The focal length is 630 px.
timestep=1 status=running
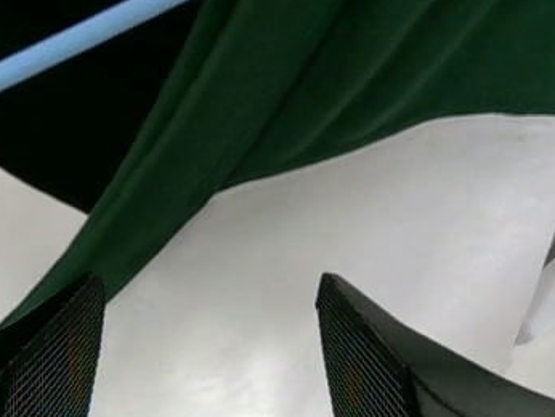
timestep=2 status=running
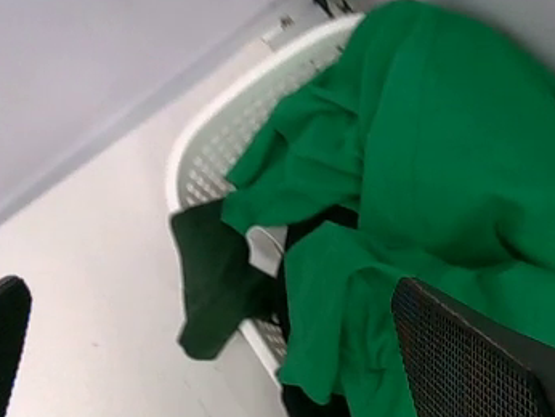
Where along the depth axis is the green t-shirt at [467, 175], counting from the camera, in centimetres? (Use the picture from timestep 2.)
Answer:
35.2 centimeters
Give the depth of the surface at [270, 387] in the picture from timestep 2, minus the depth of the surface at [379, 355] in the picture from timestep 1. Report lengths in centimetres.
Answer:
40.5 centimeters
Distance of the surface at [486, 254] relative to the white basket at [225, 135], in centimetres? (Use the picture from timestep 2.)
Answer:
24.2 centimeters
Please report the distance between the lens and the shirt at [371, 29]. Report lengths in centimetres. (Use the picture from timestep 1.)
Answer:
15.8 centimeters
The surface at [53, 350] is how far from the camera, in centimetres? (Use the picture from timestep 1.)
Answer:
10.3 centimeters
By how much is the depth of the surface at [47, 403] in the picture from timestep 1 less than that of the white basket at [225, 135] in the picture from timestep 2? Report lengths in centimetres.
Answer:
41.9 centimeters
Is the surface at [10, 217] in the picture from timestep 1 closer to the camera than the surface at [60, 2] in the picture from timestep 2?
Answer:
No
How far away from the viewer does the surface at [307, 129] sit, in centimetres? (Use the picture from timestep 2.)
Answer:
46.2 centimeters
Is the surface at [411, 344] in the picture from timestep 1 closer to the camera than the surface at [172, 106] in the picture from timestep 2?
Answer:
Yes
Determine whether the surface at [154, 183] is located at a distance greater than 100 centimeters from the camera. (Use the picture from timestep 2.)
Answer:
No
